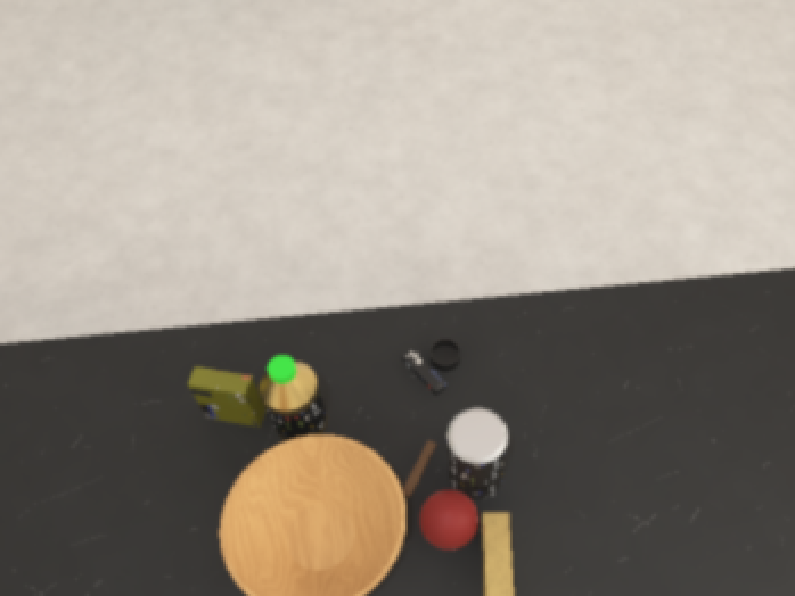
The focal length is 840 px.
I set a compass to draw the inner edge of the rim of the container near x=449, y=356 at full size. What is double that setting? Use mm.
37

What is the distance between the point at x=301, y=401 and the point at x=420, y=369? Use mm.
184

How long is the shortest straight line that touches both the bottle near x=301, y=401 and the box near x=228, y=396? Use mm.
16

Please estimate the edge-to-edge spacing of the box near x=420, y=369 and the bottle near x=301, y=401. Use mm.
120

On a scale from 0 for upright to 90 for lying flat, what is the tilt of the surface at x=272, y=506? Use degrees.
47

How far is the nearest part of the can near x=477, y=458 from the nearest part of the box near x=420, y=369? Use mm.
86

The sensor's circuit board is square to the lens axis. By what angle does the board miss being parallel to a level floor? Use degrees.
34

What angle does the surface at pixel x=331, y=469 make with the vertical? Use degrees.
46

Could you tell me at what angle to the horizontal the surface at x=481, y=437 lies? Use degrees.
0

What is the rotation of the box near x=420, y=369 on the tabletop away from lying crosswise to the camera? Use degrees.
52

